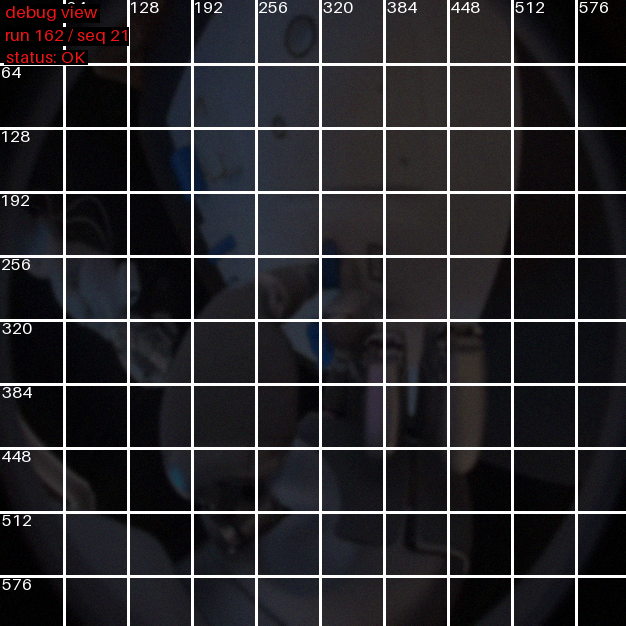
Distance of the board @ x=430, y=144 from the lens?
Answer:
about 6 cm
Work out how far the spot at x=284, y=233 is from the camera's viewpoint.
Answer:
about 16 cm
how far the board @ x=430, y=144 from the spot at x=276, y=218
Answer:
about 13 cm
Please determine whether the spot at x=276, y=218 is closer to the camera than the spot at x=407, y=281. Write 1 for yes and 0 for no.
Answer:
0
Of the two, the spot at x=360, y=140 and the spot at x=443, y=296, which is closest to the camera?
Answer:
the spot at x=360, y=140
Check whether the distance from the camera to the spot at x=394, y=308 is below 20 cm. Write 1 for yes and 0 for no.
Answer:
1
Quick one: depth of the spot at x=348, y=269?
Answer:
about 13 cm
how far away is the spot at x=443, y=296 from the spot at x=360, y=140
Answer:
about 10 cm
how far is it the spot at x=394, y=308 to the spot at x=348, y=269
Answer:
about 5 cm
